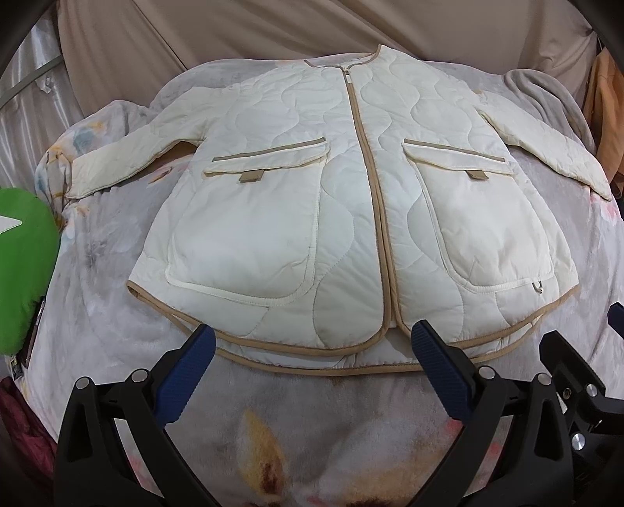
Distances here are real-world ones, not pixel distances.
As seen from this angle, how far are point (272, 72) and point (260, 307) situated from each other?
51.9 centimetres

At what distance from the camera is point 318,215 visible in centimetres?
21.0

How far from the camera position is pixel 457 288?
16.0cm

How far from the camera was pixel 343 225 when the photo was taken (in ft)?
0.662

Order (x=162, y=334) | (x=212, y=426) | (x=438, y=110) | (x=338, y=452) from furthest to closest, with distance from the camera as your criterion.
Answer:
(x=438, y=110), (x=162, y=334), (x=212, y=426), (x=338, y=452)

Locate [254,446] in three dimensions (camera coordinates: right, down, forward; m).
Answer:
(-0.043, 0.148, 0.136)

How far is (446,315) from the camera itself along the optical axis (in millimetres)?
153

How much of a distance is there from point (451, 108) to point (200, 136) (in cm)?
42.4

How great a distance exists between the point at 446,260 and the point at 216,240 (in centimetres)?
19.9

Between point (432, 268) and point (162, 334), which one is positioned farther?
point (162, 334)

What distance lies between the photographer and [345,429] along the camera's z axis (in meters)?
0.137

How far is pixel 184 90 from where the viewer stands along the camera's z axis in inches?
16.94

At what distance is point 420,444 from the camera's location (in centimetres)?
12.2

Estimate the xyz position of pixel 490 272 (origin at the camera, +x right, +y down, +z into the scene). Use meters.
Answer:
(0.150, 0.016, 0.158)

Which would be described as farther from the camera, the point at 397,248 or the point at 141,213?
the point at 141,213

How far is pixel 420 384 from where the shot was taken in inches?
5.81

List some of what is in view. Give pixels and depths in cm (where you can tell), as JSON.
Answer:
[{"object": "bed", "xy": [98, 296]}, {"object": "cream quilted jacket", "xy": [351, 218], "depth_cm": 20.5}]

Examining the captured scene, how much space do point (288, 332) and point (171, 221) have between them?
0.181 meters
